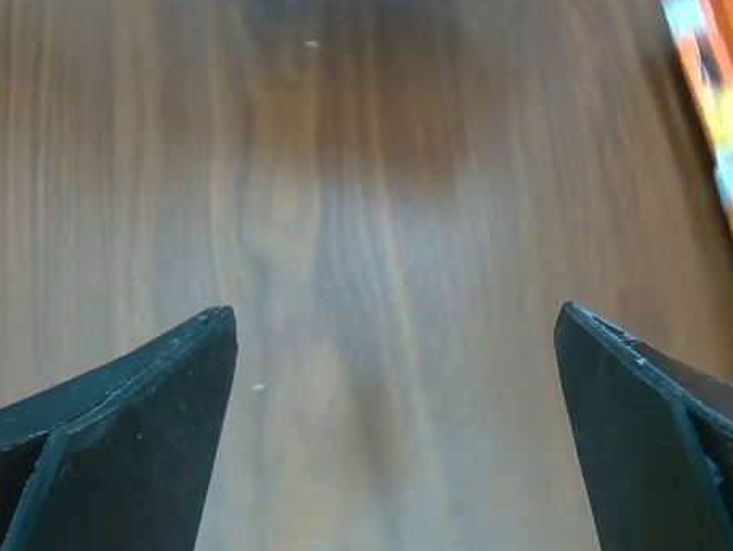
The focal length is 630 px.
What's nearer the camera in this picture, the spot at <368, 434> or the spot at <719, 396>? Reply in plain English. The spot at <719, 396> is closer.
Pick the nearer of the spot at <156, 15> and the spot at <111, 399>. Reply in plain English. The closer one is the spot at <111, 399>.
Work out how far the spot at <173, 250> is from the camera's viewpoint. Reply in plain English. It's about 13.4 inches away.
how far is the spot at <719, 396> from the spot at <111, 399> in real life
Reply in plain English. About 3.4 inches apart.
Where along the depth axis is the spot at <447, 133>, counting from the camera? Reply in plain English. 14.6 inches, roughly.
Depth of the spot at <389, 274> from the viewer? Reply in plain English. About 13.7 inches.
